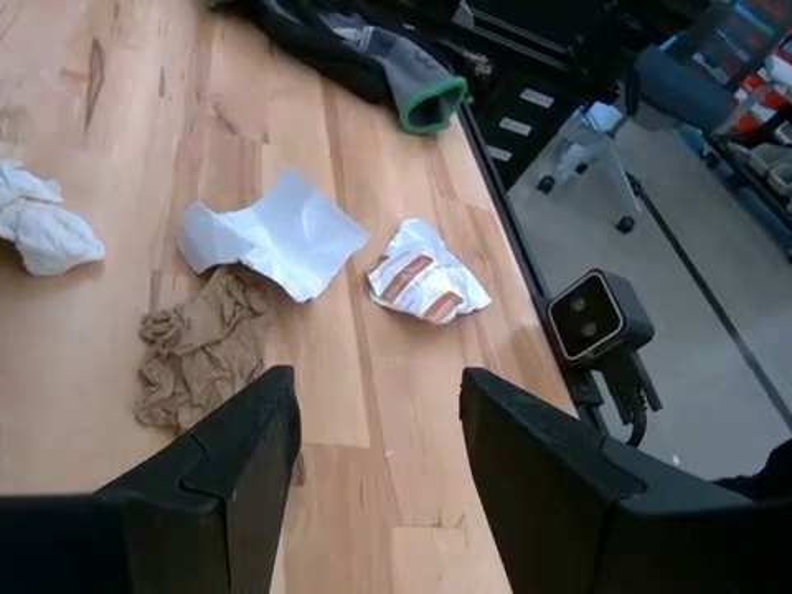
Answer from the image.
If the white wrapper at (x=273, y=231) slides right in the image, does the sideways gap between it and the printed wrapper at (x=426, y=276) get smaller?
yes
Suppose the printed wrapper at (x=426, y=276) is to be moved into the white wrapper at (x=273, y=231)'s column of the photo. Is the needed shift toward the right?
no
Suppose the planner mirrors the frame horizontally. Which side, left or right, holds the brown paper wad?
right
